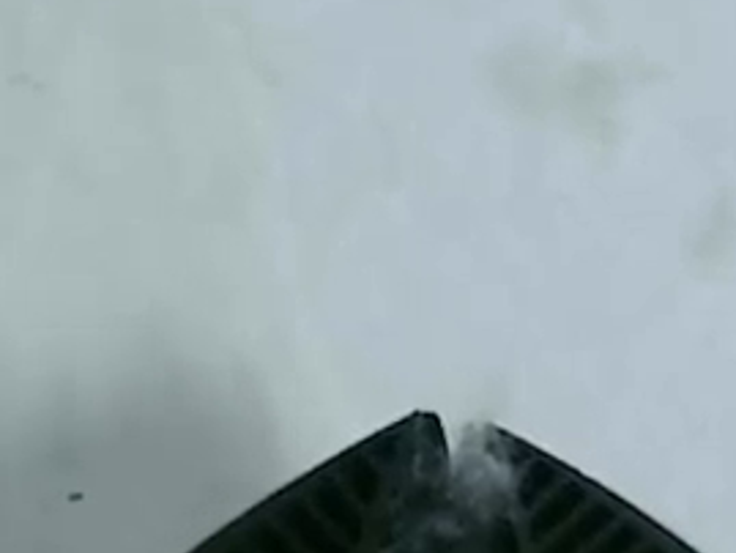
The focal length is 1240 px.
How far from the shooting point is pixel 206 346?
0.13 metres

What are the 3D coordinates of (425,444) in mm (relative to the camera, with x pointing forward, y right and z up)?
(122, 6, -16)

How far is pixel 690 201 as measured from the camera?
0.15 meters

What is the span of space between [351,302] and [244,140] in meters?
0.02

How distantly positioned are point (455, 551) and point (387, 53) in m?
0.06

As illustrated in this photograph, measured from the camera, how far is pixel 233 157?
5.42 inches

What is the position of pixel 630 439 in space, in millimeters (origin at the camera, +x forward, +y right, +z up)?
(143, 31, -19)

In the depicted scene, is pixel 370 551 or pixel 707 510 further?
pixel 707 510

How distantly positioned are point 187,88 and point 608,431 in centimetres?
6.1

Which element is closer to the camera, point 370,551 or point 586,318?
point 370,551

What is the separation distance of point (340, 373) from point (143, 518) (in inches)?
0.99

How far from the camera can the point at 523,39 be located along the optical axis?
0.15 metres

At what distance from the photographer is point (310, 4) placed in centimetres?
14.2

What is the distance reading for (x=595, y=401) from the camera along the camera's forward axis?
14.3cm

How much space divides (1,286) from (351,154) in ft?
0.13

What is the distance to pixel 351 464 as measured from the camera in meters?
0.12

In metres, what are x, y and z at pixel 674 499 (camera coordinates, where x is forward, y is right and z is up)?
(0.143, 0.036, -0.026)

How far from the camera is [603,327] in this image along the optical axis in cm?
14.5

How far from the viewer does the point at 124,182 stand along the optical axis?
0.442ft

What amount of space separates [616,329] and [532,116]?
1.08 inches
